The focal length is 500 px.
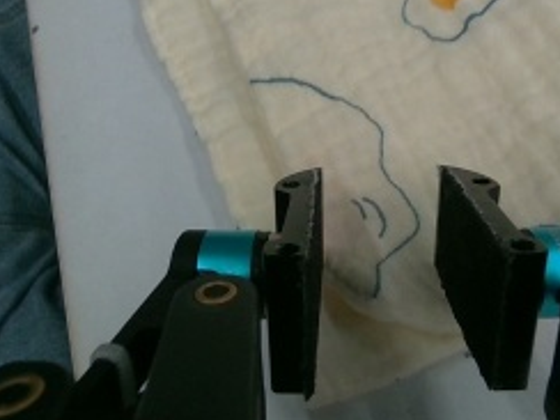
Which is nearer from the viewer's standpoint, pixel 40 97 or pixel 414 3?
pixel 414 3

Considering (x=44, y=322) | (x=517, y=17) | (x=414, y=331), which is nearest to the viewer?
(x=414, y=331)

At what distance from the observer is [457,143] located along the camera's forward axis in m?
0.108

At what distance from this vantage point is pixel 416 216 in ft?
0.331

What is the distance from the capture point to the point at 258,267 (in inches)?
3.13

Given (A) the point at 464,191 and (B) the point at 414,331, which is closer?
(A) the point at 464,191

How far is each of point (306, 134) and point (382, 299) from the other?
49 millimetres

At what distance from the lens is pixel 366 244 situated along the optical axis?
101 millimetres

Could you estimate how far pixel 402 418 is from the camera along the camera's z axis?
0.099 meters

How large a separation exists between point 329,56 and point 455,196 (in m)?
0.067

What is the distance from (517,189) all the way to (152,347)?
77mm

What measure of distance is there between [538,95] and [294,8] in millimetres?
77

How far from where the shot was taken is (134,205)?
13.9 cm

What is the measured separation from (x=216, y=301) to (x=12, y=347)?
8.06 inches

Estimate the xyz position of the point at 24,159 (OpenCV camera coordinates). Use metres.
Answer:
(-0.147, -0.030, 0.303)

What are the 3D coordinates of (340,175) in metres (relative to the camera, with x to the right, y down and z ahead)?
(0.014, -0.008, 0.113)

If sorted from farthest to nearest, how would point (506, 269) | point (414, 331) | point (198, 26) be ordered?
point (198, 26) → point (414, 331) → point (506, 269)

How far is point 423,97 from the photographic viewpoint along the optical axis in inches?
5.11

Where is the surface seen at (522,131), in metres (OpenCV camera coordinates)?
(0.058, -0.019, 0.113)

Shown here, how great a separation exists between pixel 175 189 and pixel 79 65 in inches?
2.56

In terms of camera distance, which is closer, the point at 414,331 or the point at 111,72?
the point at 414,331

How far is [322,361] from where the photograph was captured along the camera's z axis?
0.341 feet

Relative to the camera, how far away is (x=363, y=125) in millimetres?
122
